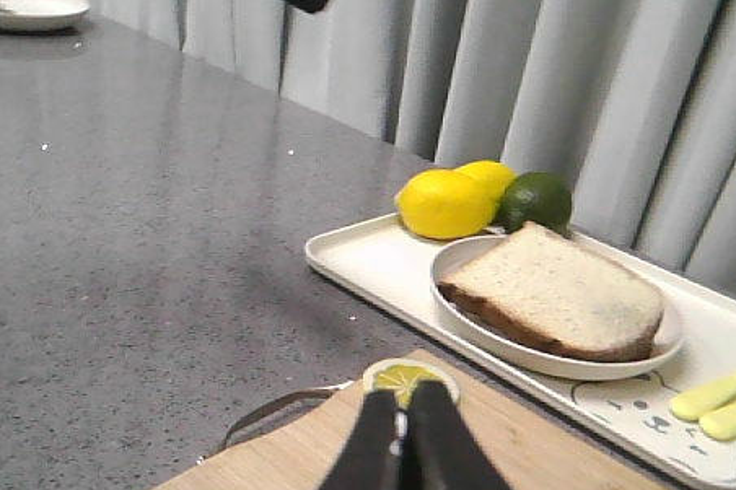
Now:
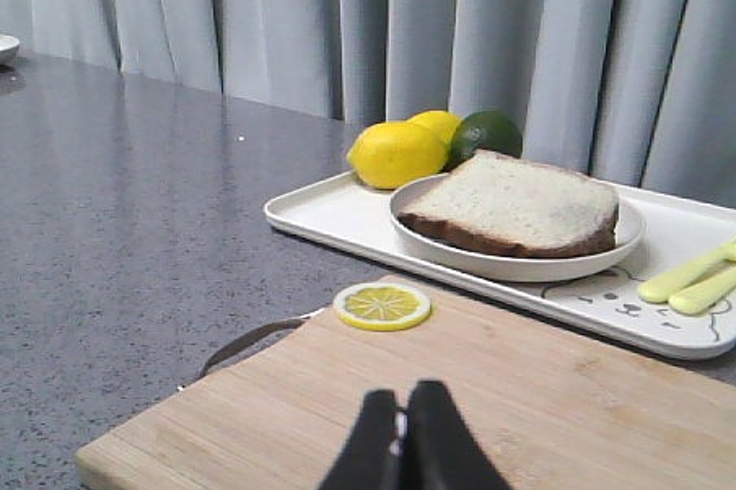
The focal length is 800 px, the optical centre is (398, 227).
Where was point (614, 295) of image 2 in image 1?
[645, 404]
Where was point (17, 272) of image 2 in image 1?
[56, 284]
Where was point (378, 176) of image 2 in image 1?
[423, 225]
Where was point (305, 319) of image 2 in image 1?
[332, 392]
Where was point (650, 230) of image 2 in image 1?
[690, 332]
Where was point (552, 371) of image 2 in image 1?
out of view
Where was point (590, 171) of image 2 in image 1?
[635, 248]
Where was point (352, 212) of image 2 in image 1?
[392, 262]
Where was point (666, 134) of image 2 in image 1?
[721, 222]
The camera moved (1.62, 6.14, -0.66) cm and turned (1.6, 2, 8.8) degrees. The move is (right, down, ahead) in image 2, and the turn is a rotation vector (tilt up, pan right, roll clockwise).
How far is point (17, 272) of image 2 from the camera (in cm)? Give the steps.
Same point in image 1: (56, 284)
Lens distortion: small
Without the rotation = (56, 284) rotated by (-1.6, -2, -8.8) degrees = (36, 362)
Shift in y = 362 - 272 = 90 px
Pixels from centre = 362 - 227 = 135 px
Depth = (focal length × move down - pixels from centre × move ahead) / shift = (800 × 6.14 - 135 × (-0.66)) / 90 = (4912 - (-89.1)) / 90 = 5001.1 / 90 = 55.6 cm
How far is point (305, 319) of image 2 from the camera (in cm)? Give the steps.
Same point in image 1: (332, 392)
Lens distortion: small
Without the rotation = (332, 392) rotated by (-1.6, -2, -8.8) degrees = (331, 426)
Shift in y = 426 - 319 = 107 px
Pixels from centre = 426 - 227 = 199 px
Depth = (focal length × move down - pixels from centre × move ahead) / shift = (800 × 6.14 - 199 × (-0.66)) / 107 = (4912 - (-131.34)) / 107 = 5043.34 / 107 = 47.1 cm
